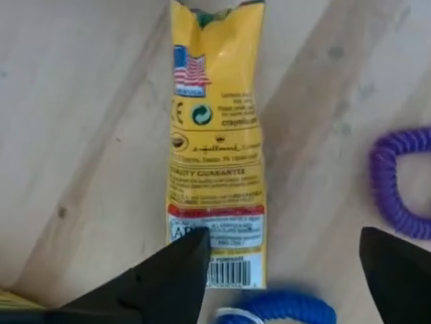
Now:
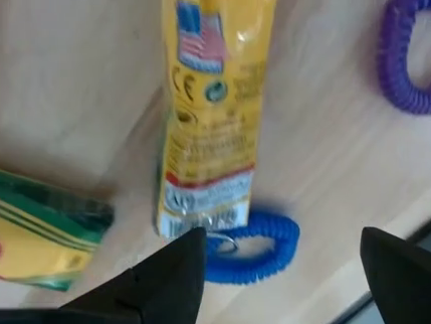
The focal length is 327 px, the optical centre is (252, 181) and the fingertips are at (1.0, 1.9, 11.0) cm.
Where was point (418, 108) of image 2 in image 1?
[426, 234]
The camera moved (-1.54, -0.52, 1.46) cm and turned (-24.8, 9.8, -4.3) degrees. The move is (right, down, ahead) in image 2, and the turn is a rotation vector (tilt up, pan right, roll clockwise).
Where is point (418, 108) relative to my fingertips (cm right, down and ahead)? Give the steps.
Match in image 1: (426, 234)
Lens distortion: small
Without the rotation = (426, 234) rotated by (24.8, -9.8, 4.3) degrees = (362, 101)
Shift in x = 362 − 418 = -56 px
Pixels from centre = 362 − 252 = 110 px
Depth = (focal length × move right − pixels from centre × move ahead) ÷ shift = (327 × (-1.54) − 110 × 1.46) ÷ (-56) = (-503.58 − 160.6) ÷ (-56) = -664.18 ÷ (-56) = 11.9 cm
Right of the camera = (x − centre x) × depth ÷ focal length = (418 − 252) × 11.9 ÷ 327 = 6.0 cm
Down from the camera = (y − centre y) × depth ÷ focal length = (108 − 181) × 11.9 ÷ 327 = -2.7 cm
From the fingertips = (right, down, depth) − fingertips = (6.0, -2.7, 11.9) − (1.0, 1.9, 11.0) = (5.0, -4.6, 0.9) cm
Would the fingertips close on that exact spot? no
